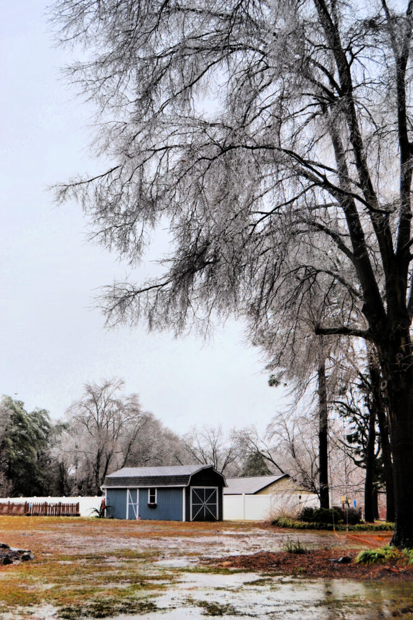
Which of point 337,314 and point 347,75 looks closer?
point 347,75

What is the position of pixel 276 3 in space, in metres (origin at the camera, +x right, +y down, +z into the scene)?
(0.73, -3.17, 5.78)

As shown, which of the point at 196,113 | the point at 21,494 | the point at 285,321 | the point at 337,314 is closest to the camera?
the point at 196,113

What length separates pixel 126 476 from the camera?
32888mm

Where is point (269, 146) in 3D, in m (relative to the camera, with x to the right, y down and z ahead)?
(0.72, -1.87, 6.43)

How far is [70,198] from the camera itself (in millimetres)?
8614

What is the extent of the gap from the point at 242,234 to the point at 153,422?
147ft

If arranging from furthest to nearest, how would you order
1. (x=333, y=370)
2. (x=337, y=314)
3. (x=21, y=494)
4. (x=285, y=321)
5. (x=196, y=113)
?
1. (x=21, y=494)
2. (x=333, y=370)
3. (x=337, y=314)
4. (x=285, y=321)
5. (x=196, y=113)

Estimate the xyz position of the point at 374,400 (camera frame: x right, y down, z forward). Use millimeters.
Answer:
(5864, 3151, 19412)

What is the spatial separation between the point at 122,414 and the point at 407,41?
137 feet

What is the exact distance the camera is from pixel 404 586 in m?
6.11

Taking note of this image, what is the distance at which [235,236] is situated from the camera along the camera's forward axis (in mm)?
7275

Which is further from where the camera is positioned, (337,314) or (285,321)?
(337,314)

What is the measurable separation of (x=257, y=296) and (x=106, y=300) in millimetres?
2291

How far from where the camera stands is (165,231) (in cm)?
805

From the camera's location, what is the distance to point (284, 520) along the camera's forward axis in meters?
23.1

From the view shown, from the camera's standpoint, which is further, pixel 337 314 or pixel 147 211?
pixel 337 314

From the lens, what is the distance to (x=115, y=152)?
8178 millimetres

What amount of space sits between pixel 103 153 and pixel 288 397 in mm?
7094

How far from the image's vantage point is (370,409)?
21.3 m

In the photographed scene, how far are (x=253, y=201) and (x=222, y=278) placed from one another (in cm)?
119

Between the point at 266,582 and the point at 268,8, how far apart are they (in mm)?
6420

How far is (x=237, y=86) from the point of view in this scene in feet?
23.5
